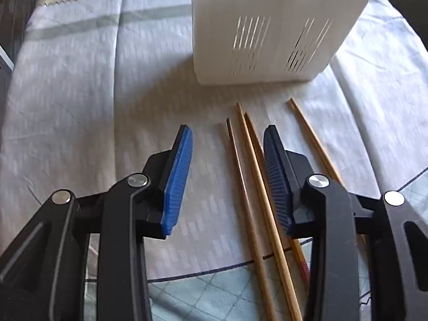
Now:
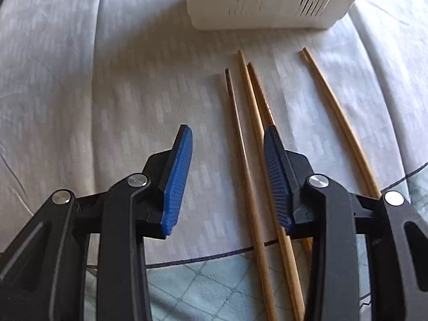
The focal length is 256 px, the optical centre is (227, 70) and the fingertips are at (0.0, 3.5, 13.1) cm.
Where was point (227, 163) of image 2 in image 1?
[230, 193]
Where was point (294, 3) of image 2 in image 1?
[282, 63]
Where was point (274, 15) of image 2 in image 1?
[265, 73]
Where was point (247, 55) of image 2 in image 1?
[243, 106]
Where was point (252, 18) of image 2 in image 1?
[247, 76]
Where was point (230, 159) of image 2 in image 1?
[232, 188]
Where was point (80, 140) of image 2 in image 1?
[106, 177]
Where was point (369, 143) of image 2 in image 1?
[348, 173]
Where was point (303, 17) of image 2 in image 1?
[290, 73]
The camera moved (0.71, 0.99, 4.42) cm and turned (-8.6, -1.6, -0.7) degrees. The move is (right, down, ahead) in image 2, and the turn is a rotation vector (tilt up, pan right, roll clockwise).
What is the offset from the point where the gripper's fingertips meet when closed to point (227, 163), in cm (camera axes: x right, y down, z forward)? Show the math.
In image 1: (230, 193)
Lens distortion: too large to triangulate
Depth: about 16.4 cm
Right of the camera: about 0.0 cm
Down from the camera: about 6.2 cm
Offset = (right, down, depth) - fingertips = (0.0, 6.2, 16.4) - (0.0, 3.5, 13.1) = (0.0, 2.7, 3.3) cm
If I closed now, would that point be between the fingertips? no
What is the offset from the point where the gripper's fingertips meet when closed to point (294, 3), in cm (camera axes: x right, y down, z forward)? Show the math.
In image 1: (282, 63)
Lens distortion: too large to triangulate
Depth: about 18.2 cm
Right of the camera: about 5.1 cm
Down from the camera: about -5.0 cm
Offset = (right, down, depth) - fingertips = (5.1, -5.0, 18.2) - (0.0, 3.5, 13.1) = (5.1, -8.5, 5.1) cm
If I closed now, would that point be between the fingertips? no
